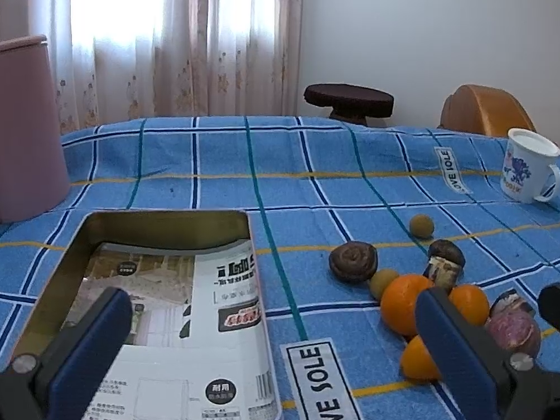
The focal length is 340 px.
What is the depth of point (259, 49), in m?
2.049
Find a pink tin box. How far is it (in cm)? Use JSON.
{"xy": [190, 391], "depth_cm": 17.9}
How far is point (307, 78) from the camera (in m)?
2.595
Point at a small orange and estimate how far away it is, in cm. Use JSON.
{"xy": [397, 300], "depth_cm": 22.1}
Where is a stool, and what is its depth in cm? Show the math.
Pixel: (351, 104)
Endpoints: (304, 95), (392, 111)
Apparent size = √((392 − 304)² + (111 − 95)²) = 89 px
True size ≈ 58.2 cm
Depth = focal length × true size ÷ apparent size = 340 × 58.2 ÷ 89 = 222.3 cm
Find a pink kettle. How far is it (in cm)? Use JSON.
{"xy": [10, 109], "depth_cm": 29.1}
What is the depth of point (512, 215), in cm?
39.4
